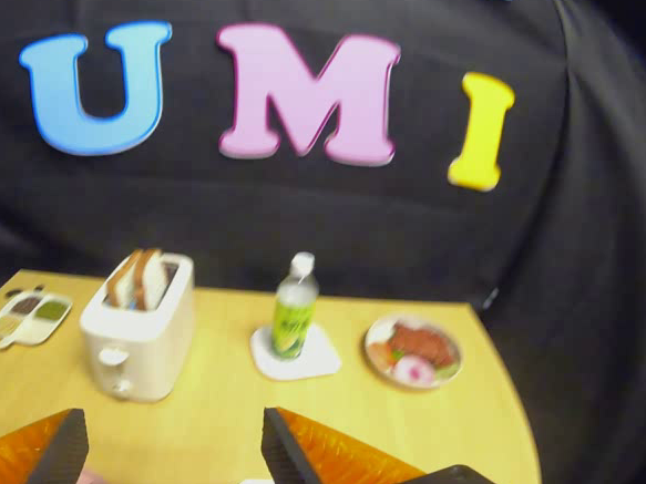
the depth at pixel (433, 195)?
Answer:
about 31.8 in
Compute the depth of pixel (24, 370) in camera coordinates.
Answer:
about 16.5 in
depth of pixel (30, 21) relative to pixel (31, 414), how much more
Answer:
about 3.9 in
